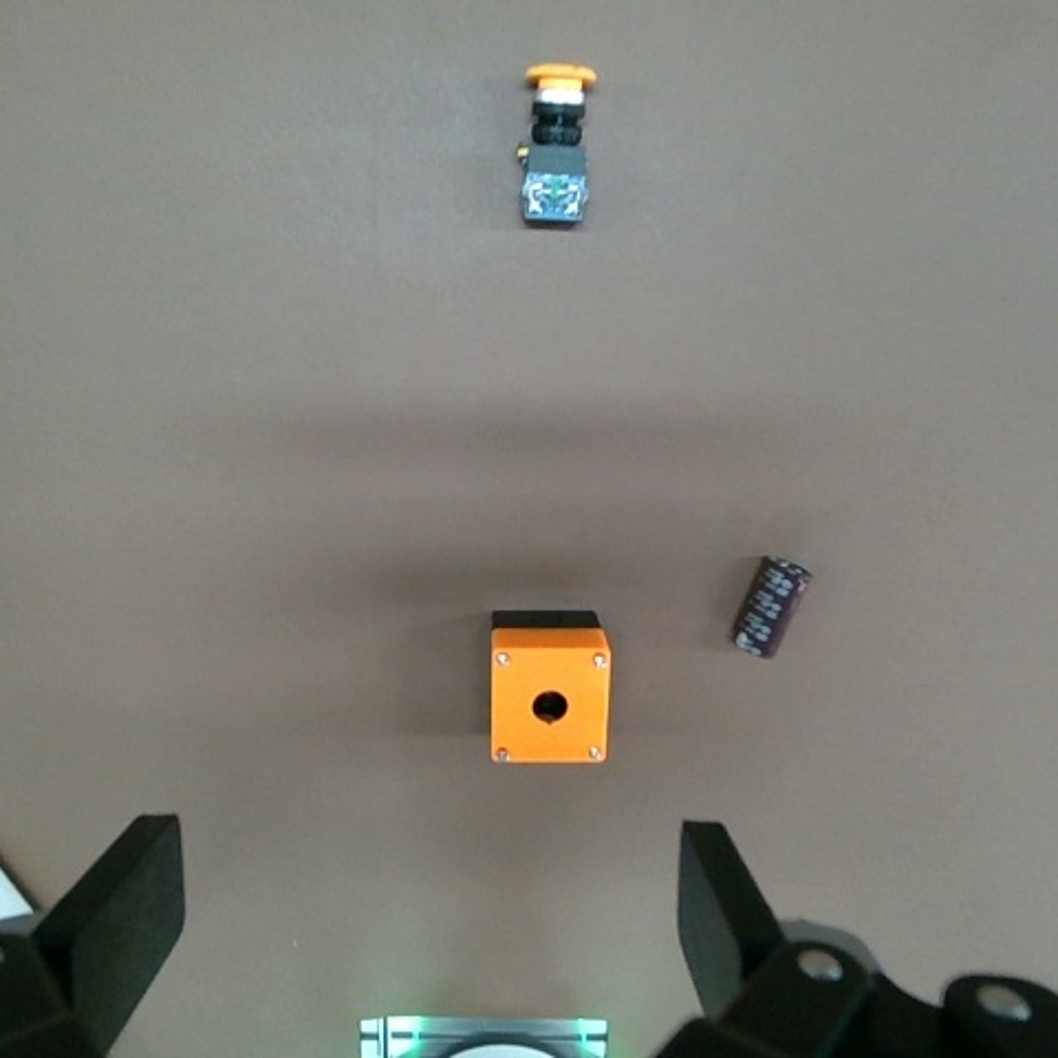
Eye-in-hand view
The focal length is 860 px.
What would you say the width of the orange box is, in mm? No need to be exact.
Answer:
72 mm.
